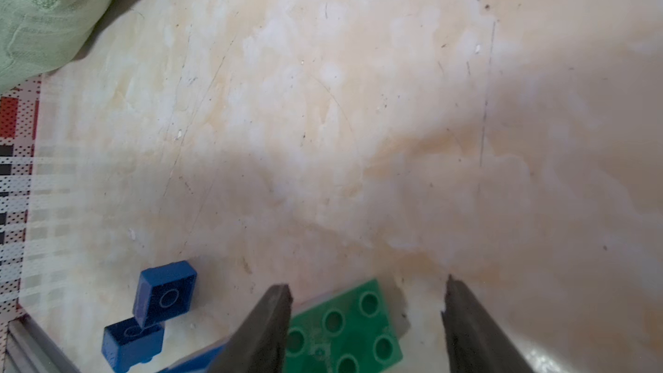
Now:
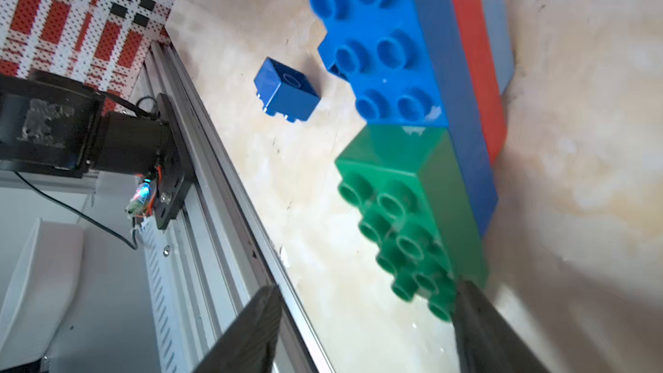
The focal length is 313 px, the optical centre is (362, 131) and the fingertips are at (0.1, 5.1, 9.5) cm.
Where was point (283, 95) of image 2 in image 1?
[126, 353]
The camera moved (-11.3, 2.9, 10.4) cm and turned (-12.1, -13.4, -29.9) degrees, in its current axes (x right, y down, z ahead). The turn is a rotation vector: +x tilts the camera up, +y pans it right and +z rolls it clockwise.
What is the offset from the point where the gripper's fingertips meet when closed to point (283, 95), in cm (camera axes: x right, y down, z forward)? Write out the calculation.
In image 1: (126, 353)
Lens distortion: small
Without the rotation = (126, 353) rotated by (12.1, 13.4, 29.9) degrees = (190, 149)
Parallax in x = 190 − 283 = -93 px
Pixels from centre = 190 − 362 = -172 px
Depth = (focal length × move right − pixels from centre × move ahead) ÷ parallax = (313 × (-11.3) − (-172) × 10.4) ÷ (-93) = (-3536.9 − (-1788.8)) ÷ (-93) = -1748.1 ÷ (-93) = 18.8 cm
Right of the camera ≈ -4.8 cm
Down from the camera ≈ -2.0 cm
Offset = (right, down, depth) − fingertips = (-4.8, -2.0, 18.8) − (0.1, 5.1, 9.5) = (-4.9, -7.1, 9.3) cm
Between the fingers? no
